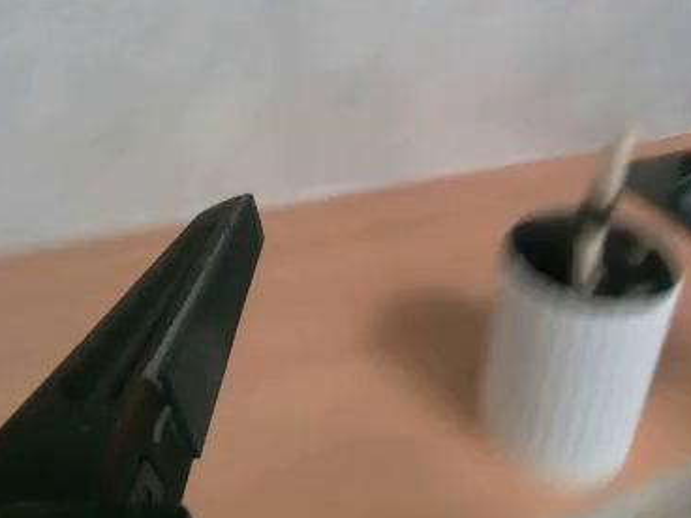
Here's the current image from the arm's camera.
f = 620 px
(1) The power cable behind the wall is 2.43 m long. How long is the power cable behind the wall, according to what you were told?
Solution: 2.43 m
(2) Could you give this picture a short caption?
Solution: A black gripper finger near a white ribbed cup with a pale stick in it.
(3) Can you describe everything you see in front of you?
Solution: A white ribbed cup with a dark inside stands on an orange-brown surface, with a thin pale stick-like object poking out of it. A black gripper finger reaches in from the left, and a dark object is partly visible at the right edge. Behind the surface is a plain, pale wall, and the picture is rather blurry.
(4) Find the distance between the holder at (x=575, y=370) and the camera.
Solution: 47.7cm
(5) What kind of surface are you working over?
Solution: It is a flat, orange-brown surface that meets a pale wall.
